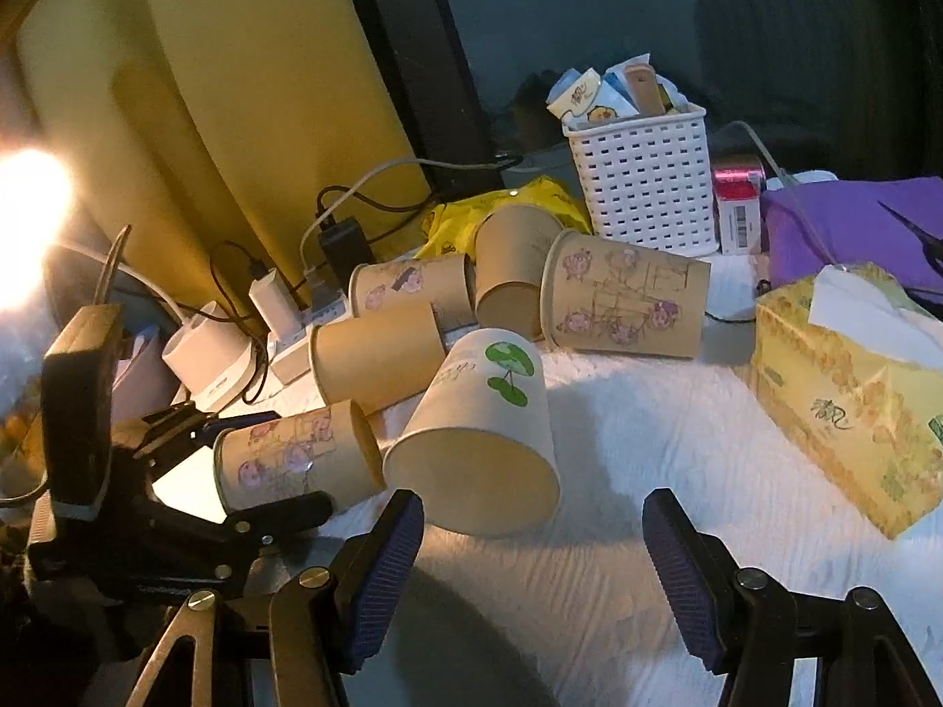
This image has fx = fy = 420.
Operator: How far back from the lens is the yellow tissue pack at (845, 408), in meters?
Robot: 0.131 m
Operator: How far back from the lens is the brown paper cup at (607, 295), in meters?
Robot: 0.200 m
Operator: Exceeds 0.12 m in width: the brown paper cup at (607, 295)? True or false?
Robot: false
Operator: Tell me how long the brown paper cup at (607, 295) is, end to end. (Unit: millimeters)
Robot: 82 mm
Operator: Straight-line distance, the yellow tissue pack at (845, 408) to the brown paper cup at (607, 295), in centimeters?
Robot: 12.2 cm
